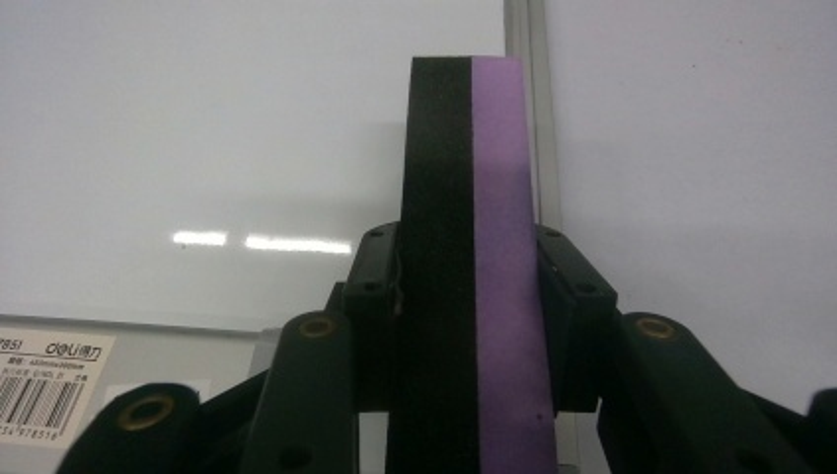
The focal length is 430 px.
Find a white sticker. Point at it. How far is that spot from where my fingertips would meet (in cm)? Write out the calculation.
Where the fingertips would meet: at (451, 261), depth ≈ 11.2 cm
White sticker: at (48, 380), depth ≈ 13.1 cm
Ahead = object depth − fingertip depth = 13.1 − 11.2 = 1.9 cm
Right of the fingertips ≈ -12.3 cm
Down from the fingertips ≈ 3.8 cm
Total distance = √(ahead² + right² + down²) = √(1.9² + (-12.3)² + 3.8²) = 13.0 cm
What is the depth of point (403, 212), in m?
0.098
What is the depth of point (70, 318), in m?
0.140
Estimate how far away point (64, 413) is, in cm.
12.7
